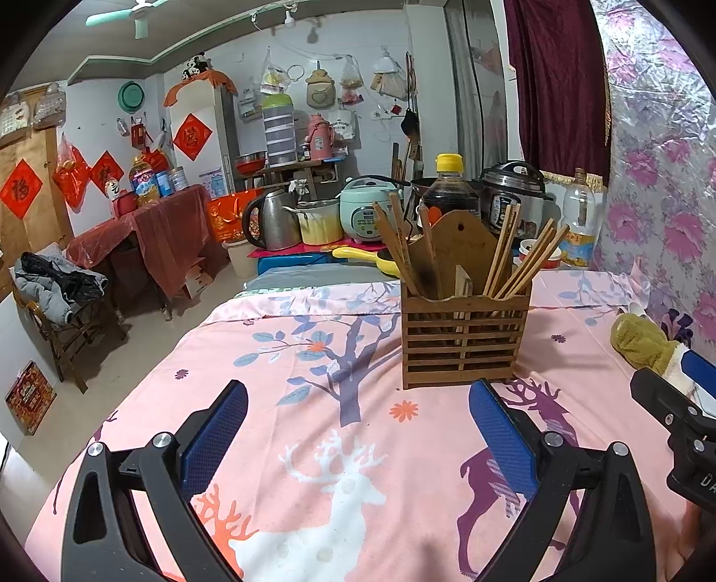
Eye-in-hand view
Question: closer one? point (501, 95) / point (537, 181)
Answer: point (537, 181)

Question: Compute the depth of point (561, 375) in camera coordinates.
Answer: around 0.283 m

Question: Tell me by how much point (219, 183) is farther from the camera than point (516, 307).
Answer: around 1.665 m

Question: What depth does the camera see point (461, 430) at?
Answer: around 0.250 m

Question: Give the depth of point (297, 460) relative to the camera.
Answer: around 0.232 m

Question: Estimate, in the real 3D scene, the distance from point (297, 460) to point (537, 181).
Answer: around 1.017 m

